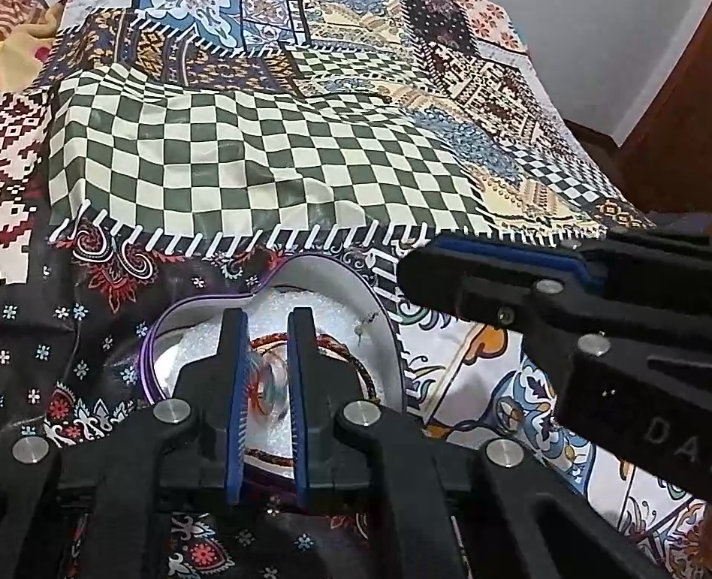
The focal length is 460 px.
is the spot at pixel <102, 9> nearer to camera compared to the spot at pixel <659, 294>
no
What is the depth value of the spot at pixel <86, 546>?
1.9 in
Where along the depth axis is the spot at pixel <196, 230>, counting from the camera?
8.4 in
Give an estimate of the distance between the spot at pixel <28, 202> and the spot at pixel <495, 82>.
25.7 in
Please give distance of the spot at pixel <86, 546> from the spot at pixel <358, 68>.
18.7 in
